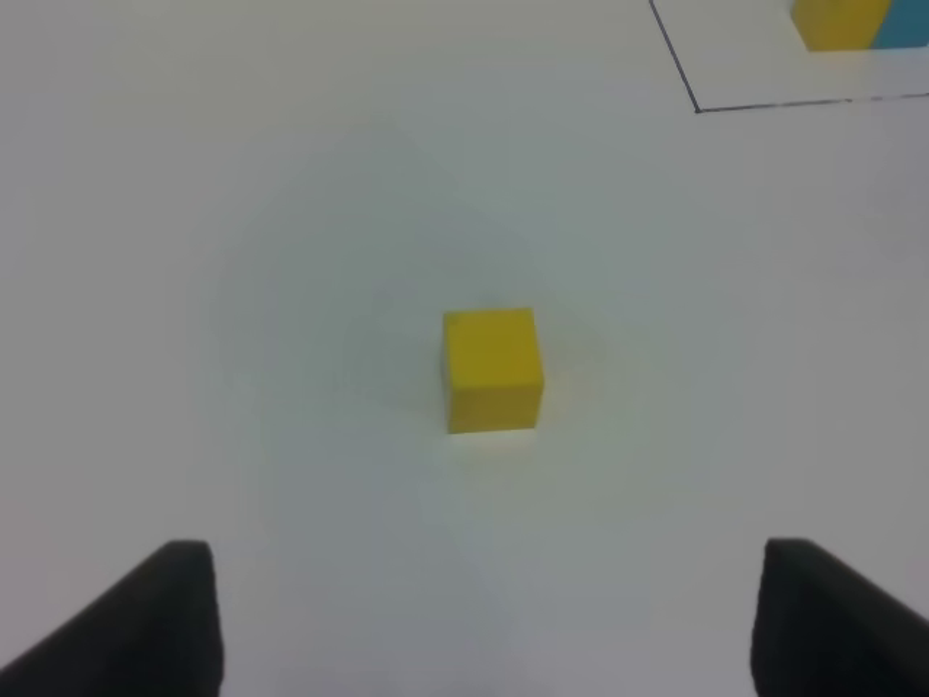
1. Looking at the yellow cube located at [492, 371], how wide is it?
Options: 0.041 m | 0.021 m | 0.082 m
0.041 m
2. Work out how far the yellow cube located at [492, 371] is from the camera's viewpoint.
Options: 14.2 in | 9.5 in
14.2 in
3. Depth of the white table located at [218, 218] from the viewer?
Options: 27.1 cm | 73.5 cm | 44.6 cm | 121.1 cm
44.6 cm
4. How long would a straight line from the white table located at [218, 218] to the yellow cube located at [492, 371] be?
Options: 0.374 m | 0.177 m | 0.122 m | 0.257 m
0.177 m
